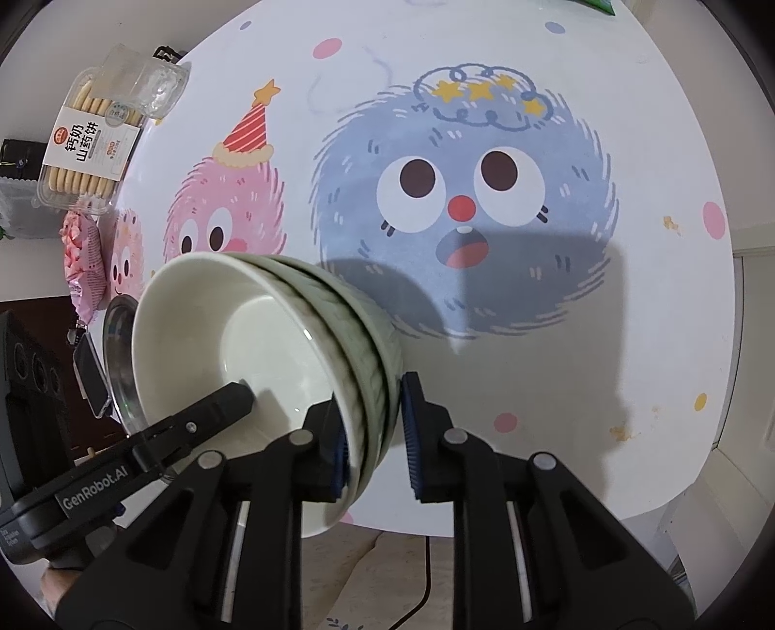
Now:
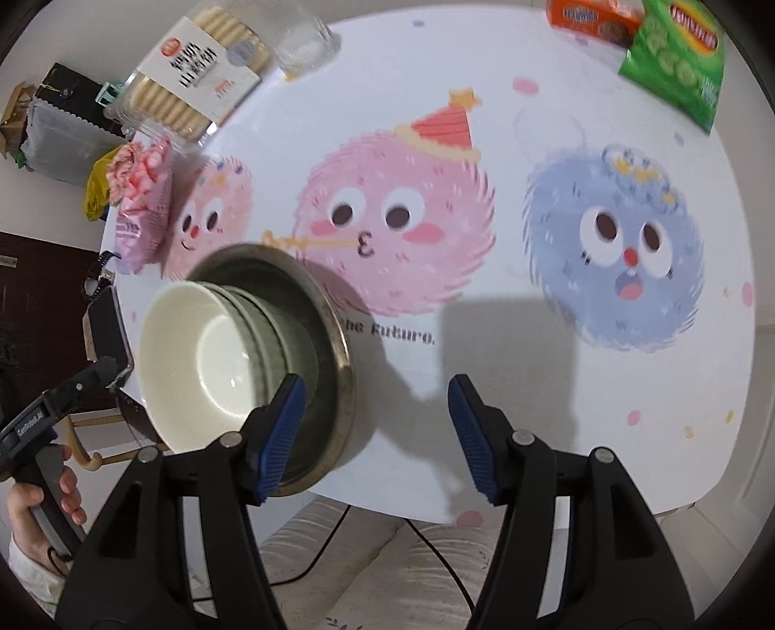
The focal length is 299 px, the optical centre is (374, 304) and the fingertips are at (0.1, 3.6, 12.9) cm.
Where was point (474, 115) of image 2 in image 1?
[272, 107]
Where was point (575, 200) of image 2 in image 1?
[372, 160]
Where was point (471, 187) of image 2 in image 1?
[264, 189]
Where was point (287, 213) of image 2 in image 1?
[160, 253]
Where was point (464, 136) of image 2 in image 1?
[261, 136]
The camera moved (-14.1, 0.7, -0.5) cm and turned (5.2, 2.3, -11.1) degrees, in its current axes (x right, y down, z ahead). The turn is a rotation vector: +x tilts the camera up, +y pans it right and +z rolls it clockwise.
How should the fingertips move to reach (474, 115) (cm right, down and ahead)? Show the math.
In image 1: (272, 107)
Lens distortion: too large to triangulate
Depth by eye ≈ 20.1 cm
Right of the camera ≈ 8.2 cm
Down from the camera ≈ -15.6 cm
From the fingertips = (right, down, depth) - fingertips = (8.2, -15.6, 20.1) - (0.1, 3.6, 12.9) = (8.1, -19.2, 7.2) cm
Would the fingertips close on that exact spot? no
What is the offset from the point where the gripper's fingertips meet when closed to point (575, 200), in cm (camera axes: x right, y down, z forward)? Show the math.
In image 1: (372, 160)
Lens distortion: too large to triangulate
Depth by eye ≈ 17.3 cm
Right of the camera ≈ 14.8 cm
Down from the camera ≈ -7.6 cm
From the fingertips = (right, down, depth) - fingertips = (14.8, -7.6, 17.3) - (0.1, 3.6, 12.9) = (14.7, -11.2, 4.4) cm
Would the fingertips close on that exact spot? no
